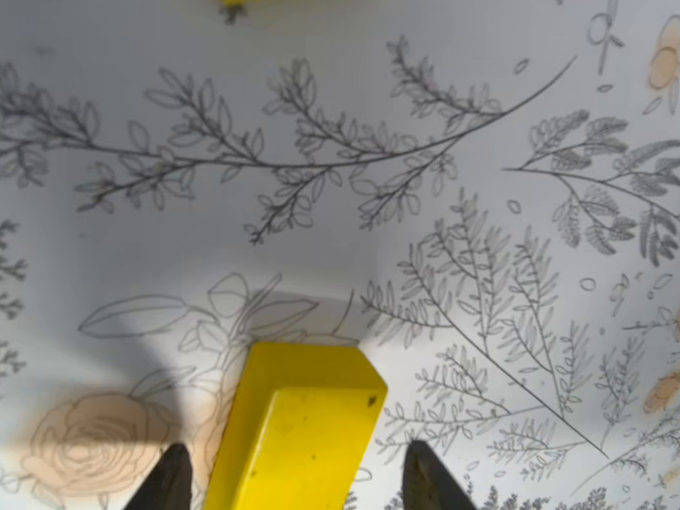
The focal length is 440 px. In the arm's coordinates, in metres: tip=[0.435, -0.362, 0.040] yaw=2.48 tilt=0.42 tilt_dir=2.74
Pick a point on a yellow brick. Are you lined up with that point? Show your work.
Yellow brick: pixel (289, 473)
Going straight down, the gripper lands at: (290, 461)
Offset right in the image ≈ -0.001 m
Offset up in the image ≈ 0.000 m
Image right, in the arm's axes = (cos(yaw), sin(yaw)) = (cos(2.48), sin(2.48)) = (-0.789, 0.614)
Image up, in the arm's axes = (-sin(yaw), cos(yaw)) = (-0.614, -0.789)
Move = offset right * image right + offset up * image up = -0.001 * (-0.789, 0.614) + 0.000 * (-0.614, -0.789) = (0.001, -0.001) m
Goal = tip + move = (0.435, -0.362) + (0.001, -0.001) = (0.436, -0.363) m
Distance to move = sqrt(0.001^2 + (-0.001)^2) = 0.001 m
Lined up (within 0.02 m)? 0.001 < 0.02, so yes
